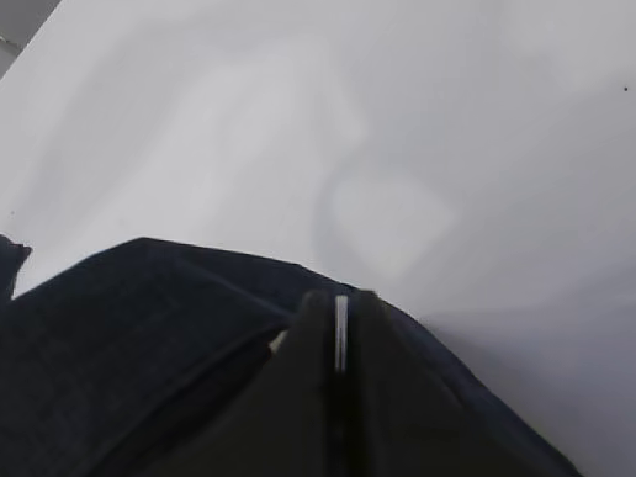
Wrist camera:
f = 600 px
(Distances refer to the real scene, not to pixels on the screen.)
(1) How far is the spot at (386, 439) from the spot at (561, 366)?
Solution: 222 millimetres.
(2) How far off is the spot at (616, 381) from whoever took this picture?
Solution: 253 millimetres.
(3) The spot at (594, 398) and the spot at (386, 439): which of them is farther from the lens?
Solution: The spot at (594, 398).
(4) The spot at (626, 174) or the spot at (184, 228), farther from camera?
Solution: The spot at (184, 228).
(5) In the actual world, the spot at (313, 137) is how far from the spot at (616, 381)?
Solution: 239 millimetres.
